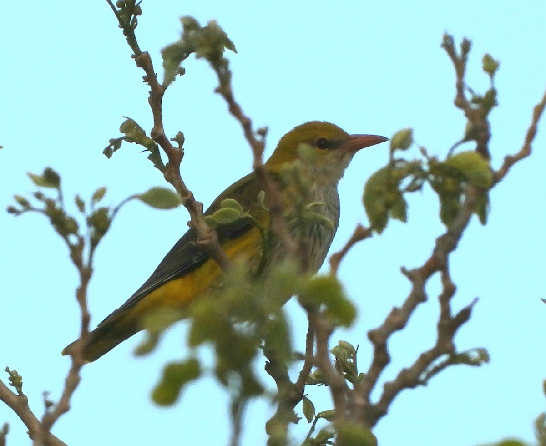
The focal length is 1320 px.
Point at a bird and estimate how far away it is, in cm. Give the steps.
Location: (243, 234)
Edges: (64, 354), (379, 136)
Apparent size = sqrt((379 - 64)^2 + (354 - 136)^2) = 383 px
Real size ≈ 23.0 cm
Depth = focal length * real size / apparent size = 1320 * 23.0 / 383 = 79.3 cm
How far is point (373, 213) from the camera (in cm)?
42.2
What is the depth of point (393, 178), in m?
0.424
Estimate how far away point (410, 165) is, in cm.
42.2
